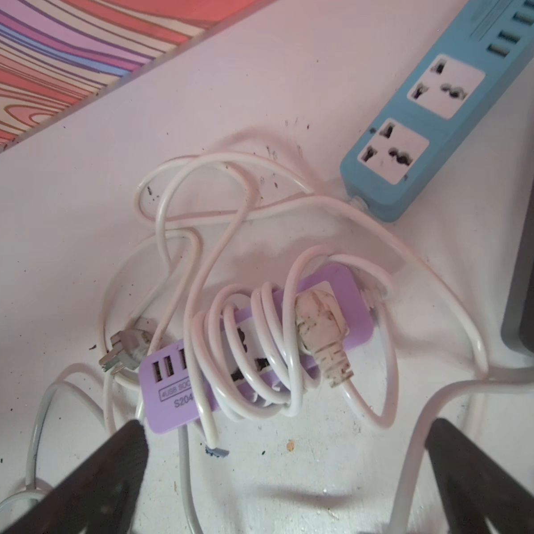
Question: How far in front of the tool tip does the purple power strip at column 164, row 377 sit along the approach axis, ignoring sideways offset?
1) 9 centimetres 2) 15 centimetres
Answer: 1

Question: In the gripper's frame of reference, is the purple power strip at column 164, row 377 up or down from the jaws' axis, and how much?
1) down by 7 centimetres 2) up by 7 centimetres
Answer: 1

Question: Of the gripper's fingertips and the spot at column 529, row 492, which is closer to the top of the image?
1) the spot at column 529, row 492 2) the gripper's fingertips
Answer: 2

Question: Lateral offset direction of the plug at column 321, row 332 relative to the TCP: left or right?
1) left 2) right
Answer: 2

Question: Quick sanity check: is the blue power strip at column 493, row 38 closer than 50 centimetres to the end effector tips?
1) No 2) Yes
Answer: 2

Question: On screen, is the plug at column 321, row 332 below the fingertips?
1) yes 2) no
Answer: 2

